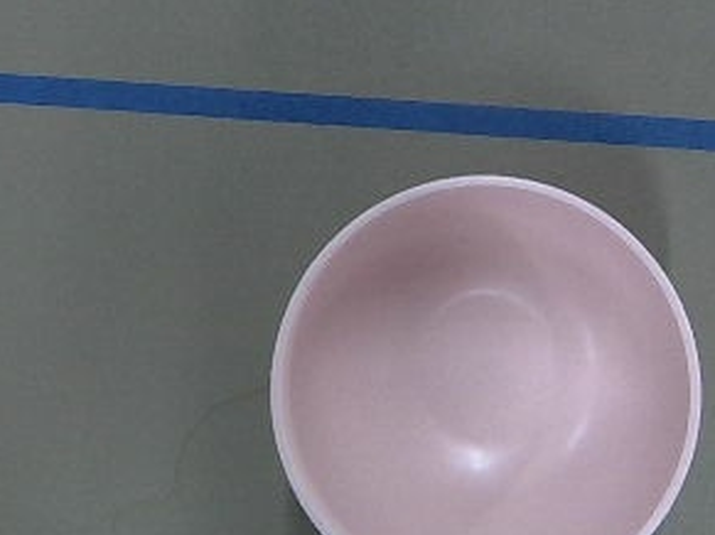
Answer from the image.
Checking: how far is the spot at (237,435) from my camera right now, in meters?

0.396 m from the camera.

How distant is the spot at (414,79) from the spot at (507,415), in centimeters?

Close to 11.7 cm.

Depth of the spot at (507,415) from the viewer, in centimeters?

Somewhere near 38.0 cm.

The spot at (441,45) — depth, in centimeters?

Roughly 37.8 cm from the viewpoint.

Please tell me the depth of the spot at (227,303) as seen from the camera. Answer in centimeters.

Somewhere near 39.4 cm.

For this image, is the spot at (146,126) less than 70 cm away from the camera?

yes

